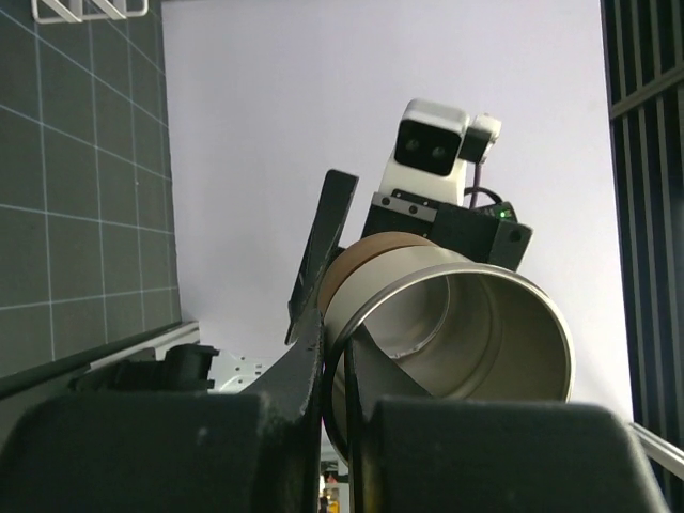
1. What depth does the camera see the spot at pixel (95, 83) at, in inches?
24.3 inches
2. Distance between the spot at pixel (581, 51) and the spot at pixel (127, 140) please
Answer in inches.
36.0 inches
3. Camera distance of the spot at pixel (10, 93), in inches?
18.1 inches
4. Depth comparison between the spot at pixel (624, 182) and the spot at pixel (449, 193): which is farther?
the spot at pixel (624, 182)
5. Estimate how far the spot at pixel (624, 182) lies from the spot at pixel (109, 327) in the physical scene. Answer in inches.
117.6 inches
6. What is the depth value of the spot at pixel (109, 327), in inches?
24.1 inches
